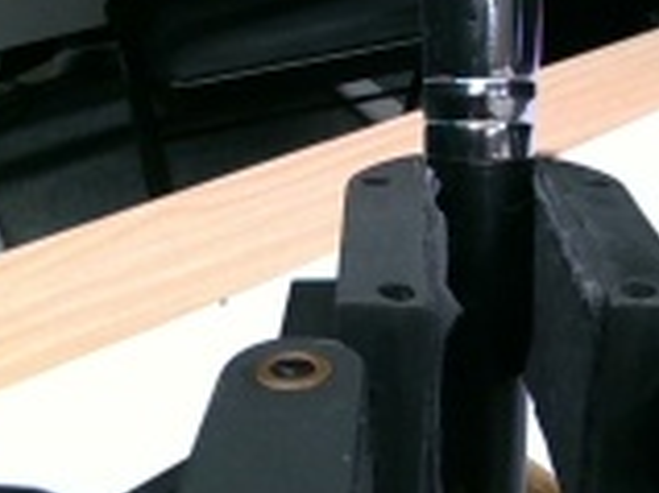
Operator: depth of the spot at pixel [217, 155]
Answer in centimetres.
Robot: Around 148.6 centimetres.
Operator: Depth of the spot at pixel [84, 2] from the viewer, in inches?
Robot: Around 57.9 inches.
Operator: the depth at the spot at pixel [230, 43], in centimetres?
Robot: Around 101.1 centimetres.
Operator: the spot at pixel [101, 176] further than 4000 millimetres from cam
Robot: No.
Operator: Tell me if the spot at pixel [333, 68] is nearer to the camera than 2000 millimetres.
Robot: Yes.
